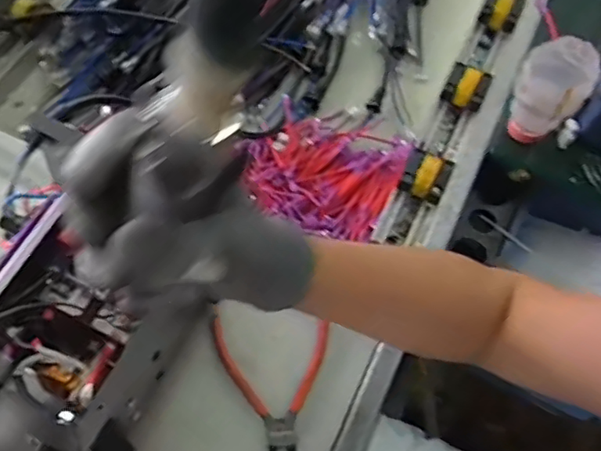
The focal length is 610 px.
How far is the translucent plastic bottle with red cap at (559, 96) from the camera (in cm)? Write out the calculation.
Opposite edges: (572, 36), (525, 144)
Physical span ≈ 12.0 cm
Apparent span = √((572 − 525)² + (144 − 36)²) = 118 px
Depth = focal length × physical span / apparent span = 610 × 12.0 / 118 = 62.0 cm
